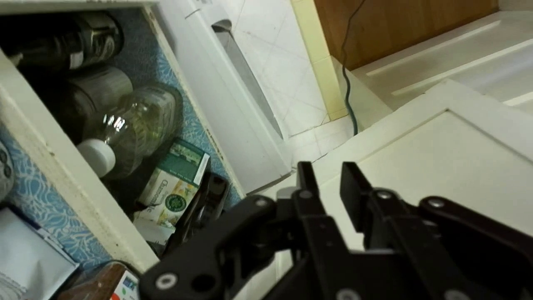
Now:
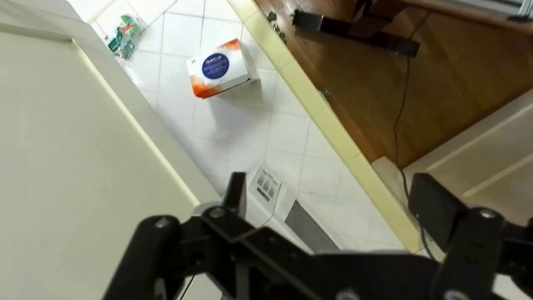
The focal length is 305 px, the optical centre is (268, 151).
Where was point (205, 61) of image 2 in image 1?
out of view
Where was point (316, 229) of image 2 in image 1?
[245, 67]
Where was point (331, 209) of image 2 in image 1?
[266, 57]
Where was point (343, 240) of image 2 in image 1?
[271, 93]
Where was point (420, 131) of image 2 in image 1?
[372, 36]
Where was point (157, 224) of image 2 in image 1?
on the gripper
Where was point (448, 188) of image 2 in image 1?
[381, 89]
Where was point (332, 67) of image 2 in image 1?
out of view
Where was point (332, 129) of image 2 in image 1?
out of view
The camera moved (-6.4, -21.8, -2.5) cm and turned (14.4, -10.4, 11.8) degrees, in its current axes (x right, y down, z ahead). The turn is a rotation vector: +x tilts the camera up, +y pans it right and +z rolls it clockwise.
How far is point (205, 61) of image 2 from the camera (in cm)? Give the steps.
Same point in image 1: out of view, so can't triangulate
Estimated depth ≈ 68.9 cm
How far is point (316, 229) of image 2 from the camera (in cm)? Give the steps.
Same point in image 1: (245, 67)
Lens distortion: small
With the camera's turn undone = (245, 67) rotated by (-14.4, 10.4, -11.8) degrees = (292, 146)
Disparity in y = 146 - 229 = -83 px
Pixels from centre = 146 - 151 = -5 px
Depth = (focal length · move down - pixels from centre · move ahead) / disparity = (305 · (-21.8) - (-5) · (-2.5)) / (-83) = (-6649 - 12.5) / (-83) = -6661.5 / (-83) = 80.3 cm
